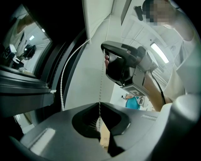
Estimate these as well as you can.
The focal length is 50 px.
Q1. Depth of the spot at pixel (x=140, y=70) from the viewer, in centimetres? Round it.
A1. 9 centimetres

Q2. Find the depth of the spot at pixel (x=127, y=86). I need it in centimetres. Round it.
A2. 11 centimetres

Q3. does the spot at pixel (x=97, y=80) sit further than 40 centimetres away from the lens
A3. no

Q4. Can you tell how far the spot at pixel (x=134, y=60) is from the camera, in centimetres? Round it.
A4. 10 centimetres

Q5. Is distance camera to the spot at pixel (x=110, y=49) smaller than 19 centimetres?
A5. yes

